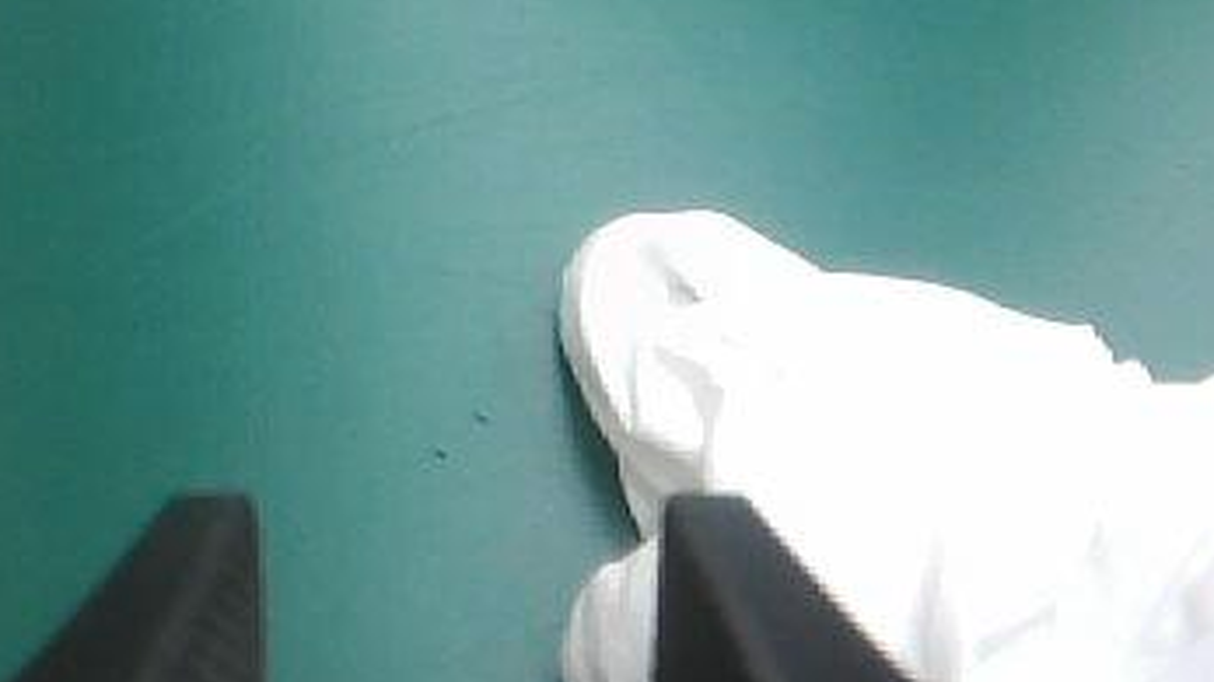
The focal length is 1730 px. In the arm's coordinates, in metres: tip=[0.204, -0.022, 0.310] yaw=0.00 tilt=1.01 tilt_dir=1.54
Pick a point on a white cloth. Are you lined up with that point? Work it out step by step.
White cloth: at (984, 466)
Spot straight below the gripper: below the picture
Offset right in the picture ≈ 0.124 m
Offset up in the picture ≈ 0.128 m
Picture right, in the arm's axes = (cos(yaw), sin(yaw)) = (cos(0.00), sin(0.00)) = (1.000, 0.000)
Picture up, in the arm's axes = (-sin(yaw), cos(yaw)) = (0.000, 1.000)
Move = offset right × picture right + offset up × picture up = 0.124 × (1.000, 0.000) + 0.128 × (0.000, 1.000) = (0.124, 0.128) m
Goal = tip + move = (0.204, -0.022) + (0.124, 0.128) = (0.328, 0.106) m
Length of the move = √(0.124² + 0.128²) = 0.178 m
Lined up (within 0.02 m)? 0.178 ≥ 0.02, so no
